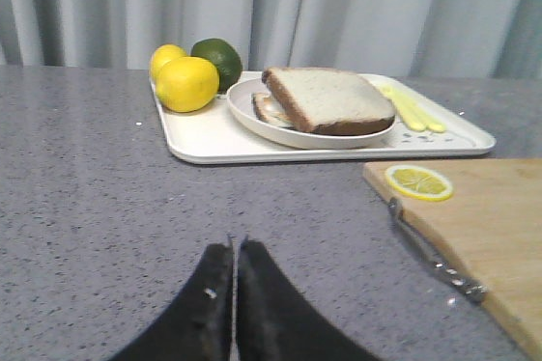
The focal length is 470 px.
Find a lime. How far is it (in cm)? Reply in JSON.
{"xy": [214, 49], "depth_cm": 60.6}
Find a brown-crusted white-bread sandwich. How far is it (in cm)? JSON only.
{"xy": [326, 101], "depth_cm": 50.5}
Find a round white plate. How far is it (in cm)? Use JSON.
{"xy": [240, 93], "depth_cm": 59.0}
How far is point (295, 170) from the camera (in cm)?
46.6
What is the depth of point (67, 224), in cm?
35.5
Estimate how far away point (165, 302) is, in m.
0.293
